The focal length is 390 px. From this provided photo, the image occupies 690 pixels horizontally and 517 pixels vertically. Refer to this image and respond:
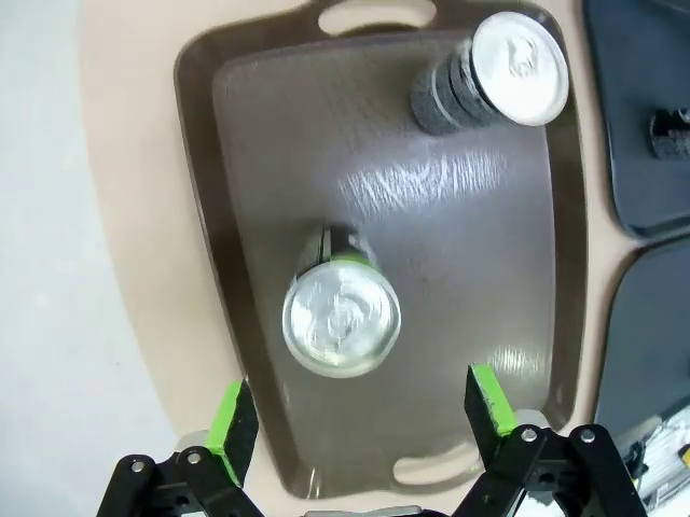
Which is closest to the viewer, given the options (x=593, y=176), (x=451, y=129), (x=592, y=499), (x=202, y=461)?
(x=592, y=499)

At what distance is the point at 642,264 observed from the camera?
0.314 m

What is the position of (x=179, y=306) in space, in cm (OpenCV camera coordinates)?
(-12.8, 3.3, 28.4)

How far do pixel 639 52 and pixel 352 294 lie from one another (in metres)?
0.369

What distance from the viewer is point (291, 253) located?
11.06 inches

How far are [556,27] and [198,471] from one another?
343 mm

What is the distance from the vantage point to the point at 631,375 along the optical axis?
0.352 m

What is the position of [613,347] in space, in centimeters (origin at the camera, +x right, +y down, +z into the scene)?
(28.3, 8.8, 33.6)

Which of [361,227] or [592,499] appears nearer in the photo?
[592,499]

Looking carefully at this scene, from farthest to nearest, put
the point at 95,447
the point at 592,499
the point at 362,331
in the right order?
the point at 95,447 → the point at 362,331 → the point at 592,499

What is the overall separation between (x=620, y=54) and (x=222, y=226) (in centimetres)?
38.0

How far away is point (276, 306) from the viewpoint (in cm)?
29.1

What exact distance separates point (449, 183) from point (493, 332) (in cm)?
13.2

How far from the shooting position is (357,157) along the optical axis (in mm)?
268

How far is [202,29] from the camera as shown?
233mm

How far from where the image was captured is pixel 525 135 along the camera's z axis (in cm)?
27.4

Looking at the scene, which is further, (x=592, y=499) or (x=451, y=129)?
(x=451, y=129)

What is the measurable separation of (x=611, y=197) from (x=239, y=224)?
320 mm

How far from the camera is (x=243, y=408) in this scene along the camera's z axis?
0.119 meters

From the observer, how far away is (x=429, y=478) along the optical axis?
0.354 metres

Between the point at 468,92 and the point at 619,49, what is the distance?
0.249 meters

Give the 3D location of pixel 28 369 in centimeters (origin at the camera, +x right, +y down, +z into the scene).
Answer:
(-31.8, 10.7, 28.9)
